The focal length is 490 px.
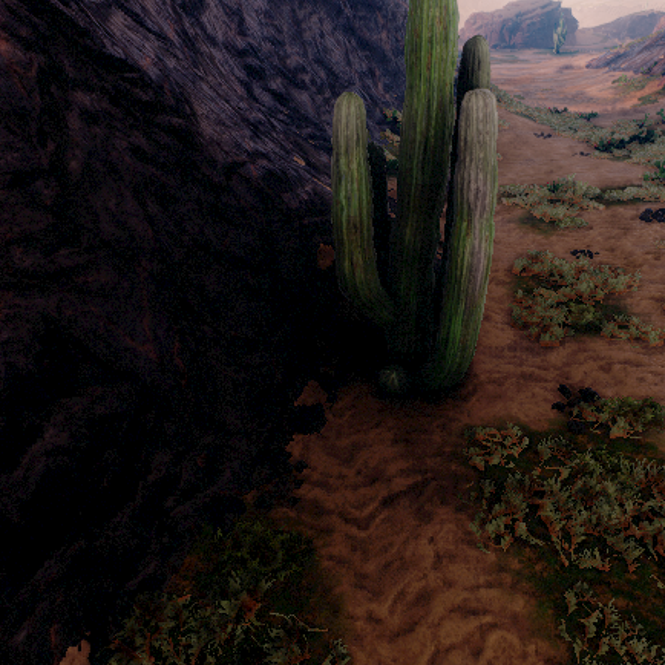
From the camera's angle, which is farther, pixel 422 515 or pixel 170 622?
pixel 422 515

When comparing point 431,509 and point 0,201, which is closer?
point 0,201

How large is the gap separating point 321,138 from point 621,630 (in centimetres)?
1109

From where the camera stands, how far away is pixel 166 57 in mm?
7291

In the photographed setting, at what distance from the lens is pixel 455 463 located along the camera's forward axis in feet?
14.5

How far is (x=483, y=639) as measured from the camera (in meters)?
3.04

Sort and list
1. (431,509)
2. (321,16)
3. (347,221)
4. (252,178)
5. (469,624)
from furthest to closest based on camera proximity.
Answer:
(321,16) → (252,178) → (347,221) → (431,509) → (469,624)

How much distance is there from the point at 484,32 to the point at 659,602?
7752 cm

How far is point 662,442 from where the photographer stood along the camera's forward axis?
4548mm

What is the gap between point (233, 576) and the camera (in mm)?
3520

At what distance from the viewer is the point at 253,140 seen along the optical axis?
7534mm

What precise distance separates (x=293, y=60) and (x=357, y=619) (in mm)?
13771

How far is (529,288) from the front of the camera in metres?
7.65

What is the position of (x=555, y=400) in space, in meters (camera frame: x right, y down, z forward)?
(2.53, 0.78, 5.25)

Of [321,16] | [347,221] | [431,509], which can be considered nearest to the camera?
[431,509]

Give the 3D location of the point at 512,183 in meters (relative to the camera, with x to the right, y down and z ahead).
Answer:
(4.73, -3.81, 12.76)

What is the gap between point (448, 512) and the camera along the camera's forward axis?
3940mm

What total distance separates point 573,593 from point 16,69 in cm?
561

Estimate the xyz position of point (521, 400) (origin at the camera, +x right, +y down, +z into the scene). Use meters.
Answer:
(2.14, 0.78, 5.27)

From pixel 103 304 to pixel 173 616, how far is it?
7.78 feet

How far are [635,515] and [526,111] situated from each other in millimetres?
19318

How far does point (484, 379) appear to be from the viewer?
5605 mm
